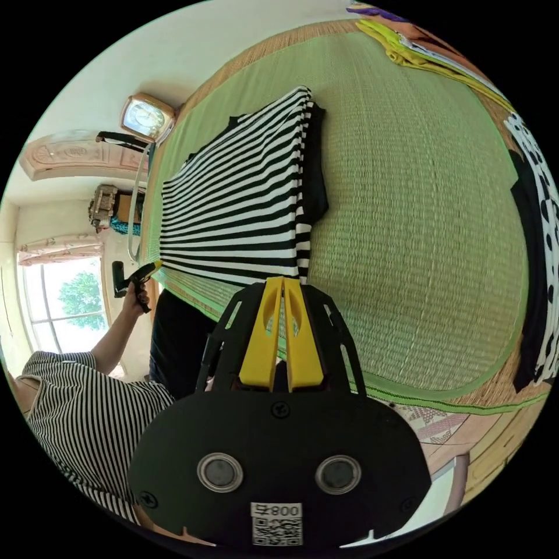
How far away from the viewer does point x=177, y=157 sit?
0.428 meters

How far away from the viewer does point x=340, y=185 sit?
0.150 meters

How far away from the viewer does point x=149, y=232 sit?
0.651 meters

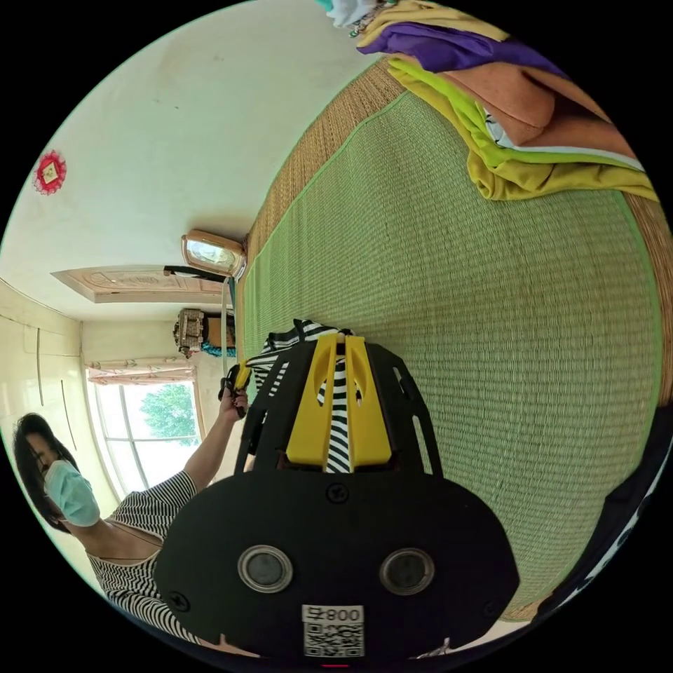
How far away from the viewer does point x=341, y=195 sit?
0.265 meters

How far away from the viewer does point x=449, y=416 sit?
0.149 meters

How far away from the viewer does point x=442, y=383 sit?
0.156 meters

